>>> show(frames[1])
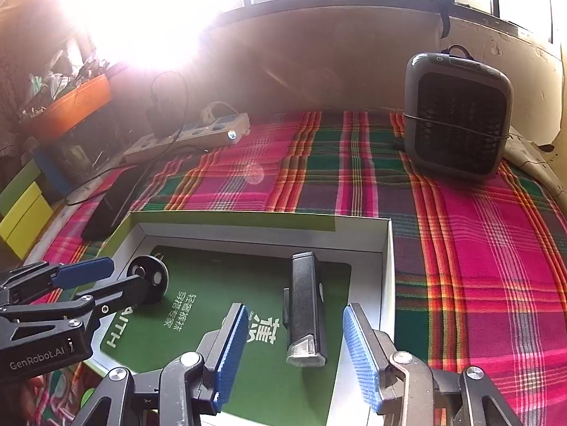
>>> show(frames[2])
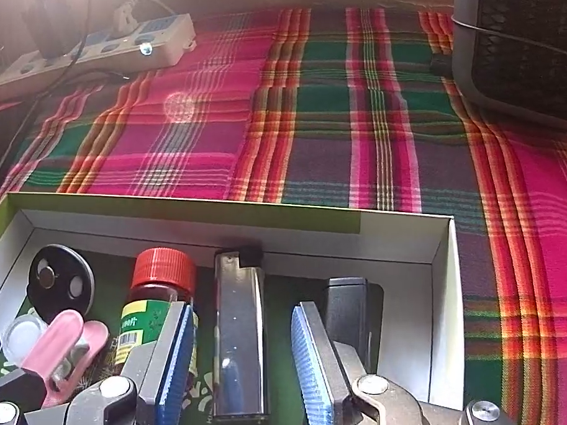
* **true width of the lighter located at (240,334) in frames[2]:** 20mm
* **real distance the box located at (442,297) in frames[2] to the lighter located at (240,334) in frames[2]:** 82mm
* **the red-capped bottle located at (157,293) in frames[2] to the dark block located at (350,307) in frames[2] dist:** 73mm
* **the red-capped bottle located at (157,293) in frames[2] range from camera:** 144mm
